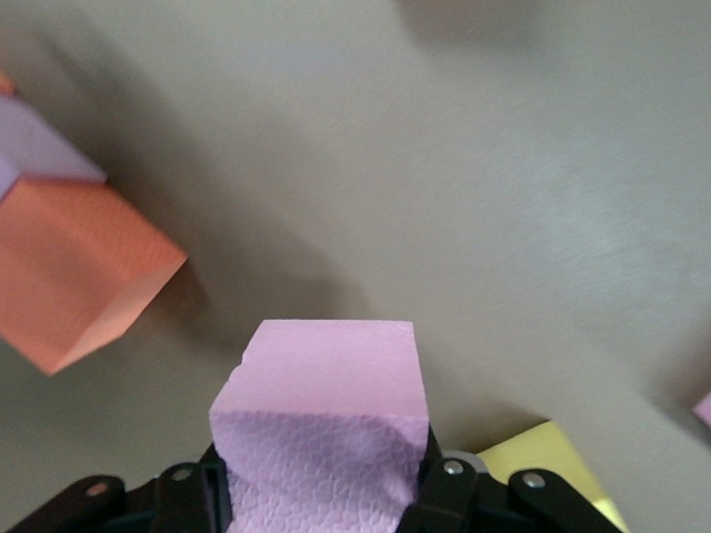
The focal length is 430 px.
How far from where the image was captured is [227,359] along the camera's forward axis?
247 millimetres

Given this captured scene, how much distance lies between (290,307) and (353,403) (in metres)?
0.13

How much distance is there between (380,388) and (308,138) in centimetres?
14.1

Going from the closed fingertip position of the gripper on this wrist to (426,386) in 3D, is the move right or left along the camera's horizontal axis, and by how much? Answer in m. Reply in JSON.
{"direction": "right", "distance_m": 0.049}

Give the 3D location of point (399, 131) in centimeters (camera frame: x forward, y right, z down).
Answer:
(21.5, 2.1, -6.8)

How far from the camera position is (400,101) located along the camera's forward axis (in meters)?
0.21

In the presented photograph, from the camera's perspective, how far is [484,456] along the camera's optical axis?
24.2 cm

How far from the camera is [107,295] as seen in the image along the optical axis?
0.18 meters

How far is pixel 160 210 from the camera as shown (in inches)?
9.10

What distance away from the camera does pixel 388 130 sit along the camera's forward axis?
0.21 meters

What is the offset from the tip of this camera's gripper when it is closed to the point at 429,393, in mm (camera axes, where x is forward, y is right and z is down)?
(80, 51, 11)

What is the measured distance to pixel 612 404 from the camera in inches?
9.34

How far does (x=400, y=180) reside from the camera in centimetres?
22.0

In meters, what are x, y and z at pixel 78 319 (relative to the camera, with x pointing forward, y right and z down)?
(0.182, -0.119, 0.022)

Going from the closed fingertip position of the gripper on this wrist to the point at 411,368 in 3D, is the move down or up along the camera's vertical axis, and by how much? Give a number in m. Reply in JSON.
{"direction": "up", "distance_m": 0.028}

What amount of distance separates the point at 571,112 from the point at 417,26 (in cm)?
8.6

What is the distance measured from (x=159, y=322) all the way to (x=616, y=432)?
267 millimetres

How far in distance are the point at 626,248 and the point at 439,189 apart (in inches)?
3.97

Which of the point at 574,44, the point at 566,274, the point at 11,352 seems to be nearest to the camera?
the point at 574,44

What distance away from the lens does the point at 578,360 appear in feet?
0.77

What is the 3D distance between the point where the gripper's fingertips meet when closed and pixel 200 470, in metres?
0.06

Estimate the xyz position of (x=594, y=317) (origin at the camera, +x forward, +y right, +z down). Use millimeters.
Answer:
(228, 126, 26)

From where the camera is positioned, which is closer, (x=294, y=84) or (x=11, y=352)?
(x=294, y=84)

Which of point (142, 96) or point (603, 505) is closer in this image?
point (603, 505)

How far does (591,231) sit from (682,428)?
0.412 feet

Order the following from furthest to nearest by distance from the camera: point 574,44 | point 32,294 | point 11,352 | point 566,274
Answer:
point 11,352, point 566,274, point 574,44, point 32,294

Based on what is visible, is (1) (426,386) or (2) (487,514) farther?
(1) (426,386)
